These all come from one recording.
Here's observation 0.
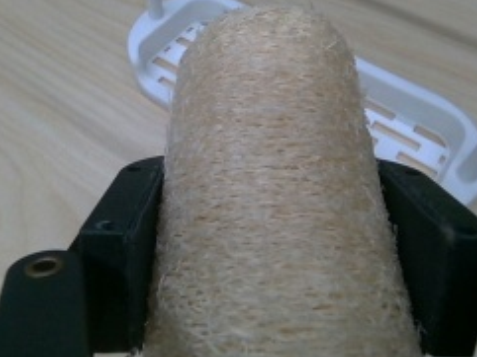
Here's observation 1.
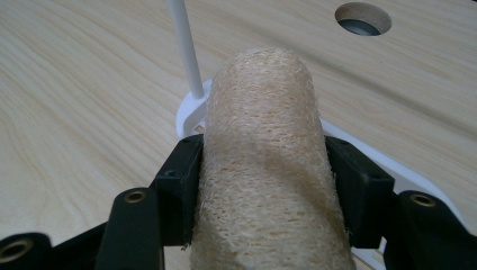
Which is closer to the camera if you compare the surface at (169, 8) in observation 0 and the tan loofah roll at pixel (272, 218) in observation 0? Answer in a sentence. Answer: The closer one is the tan loofah roll at pixel (272, 218) in observation 0.
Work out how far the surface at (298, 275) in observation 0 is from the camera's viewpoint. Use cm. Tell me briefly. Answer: About 6.5 cm.
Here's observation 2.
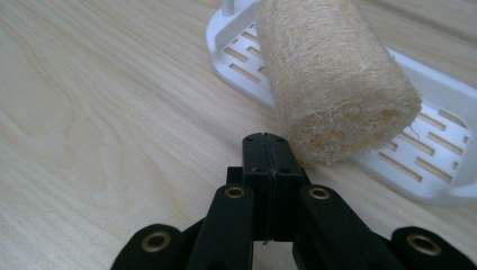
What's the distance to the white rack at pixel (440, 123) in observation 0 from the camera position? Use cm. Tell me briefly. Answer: Maybe 18.7 cm.
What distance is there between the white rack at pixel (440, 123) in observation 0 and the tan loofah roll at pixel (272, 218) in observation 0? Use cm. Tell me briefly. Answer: Straight line: 14.6 cm.
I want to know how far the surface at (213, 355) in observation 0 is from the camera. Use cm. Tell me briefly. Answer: 6.1 cm.
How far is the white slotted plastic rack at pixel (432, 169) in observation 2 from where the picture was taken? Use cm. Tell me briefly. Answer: Estimated at 11.9 cm.
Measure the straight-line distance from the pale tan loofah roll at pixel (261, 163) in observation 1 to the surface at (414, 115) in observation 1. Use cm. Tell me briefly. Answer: Roughly 14.9 cm.
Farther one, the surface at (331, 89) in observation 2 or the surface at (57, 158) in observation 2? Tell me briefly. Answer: The surface at (57, 158) in observation 2, I'd say.
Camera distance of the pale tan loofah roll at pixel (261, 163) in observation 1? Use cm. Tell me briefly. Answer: Roughly 7.2 cm from the viewpoint.
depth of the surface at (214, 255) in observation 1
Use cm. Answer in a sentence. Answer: The camera is 6.2 cm from the surface at (214, 255) in observation 1.
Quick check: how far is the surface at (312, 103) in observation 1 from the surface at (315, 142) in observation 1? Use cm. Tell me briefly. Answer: About 1.8 cm.
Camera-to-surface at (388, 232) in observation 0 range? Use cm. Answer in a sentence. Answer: The camera is 8.2 cm from the surface at (388, 232) in observation 0.
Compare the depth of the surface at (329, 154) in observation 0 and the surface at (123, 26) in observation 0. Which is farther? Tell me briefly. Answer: The surface at (123, 26) in observation 0, by depth.
